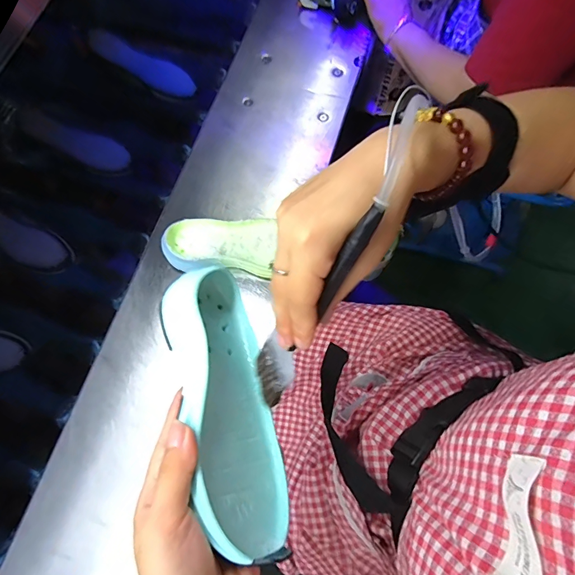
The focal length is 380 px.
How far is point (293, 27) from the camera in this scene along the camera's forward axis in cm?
76.8

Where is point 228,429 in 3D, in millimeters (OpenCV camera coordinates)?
(-40, 96, 257)

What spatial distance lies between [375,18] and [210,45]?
0.40 m

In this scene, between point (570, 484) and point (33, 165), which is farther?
point (33, 165)

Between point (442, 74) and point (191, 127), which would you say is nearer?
point (442, 74)

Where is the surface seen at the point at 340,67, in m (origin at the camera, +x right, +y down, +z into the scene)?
(0.100, -0.417, 0.718)

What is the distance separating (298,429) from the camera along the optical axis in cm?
56.9

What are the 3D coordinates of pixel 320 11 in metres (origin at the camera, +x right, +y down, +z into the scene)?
(0.067, -0.552, 0.758)

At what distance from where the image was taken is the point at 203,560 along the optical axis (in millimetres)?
190

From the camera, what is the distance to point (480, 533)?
0.698 feet

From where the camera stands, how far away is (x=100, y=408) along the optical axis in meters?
0.52

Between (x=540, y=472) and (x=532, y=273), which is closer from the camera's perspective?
(x=540, y=472)

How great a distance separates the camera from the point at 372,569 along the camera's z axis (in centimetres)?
41.5

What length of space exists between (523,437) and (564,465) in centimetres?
3.3

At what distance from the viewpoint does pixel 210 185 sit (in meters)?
0.62

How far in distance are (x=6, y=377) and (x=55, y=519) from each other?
0.786 feet

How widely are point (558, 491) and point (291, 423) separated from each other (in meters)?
0.43

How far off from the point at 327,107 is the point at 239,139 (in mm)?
171

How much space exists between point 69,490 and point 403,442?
1.408 feet

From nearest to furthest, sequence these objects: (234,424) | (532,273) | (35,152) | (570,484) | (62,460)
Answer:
(570,484)
(234,424)
(62,460)
(35,152)
(532,273)

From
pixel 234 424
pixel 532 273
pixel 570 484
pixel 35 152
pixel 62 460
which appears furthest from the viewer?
pixel 532 273

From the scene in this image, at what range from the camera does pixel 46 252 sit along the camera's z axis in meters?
0.62

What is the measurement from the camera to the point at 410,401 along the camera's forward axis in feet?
1.23
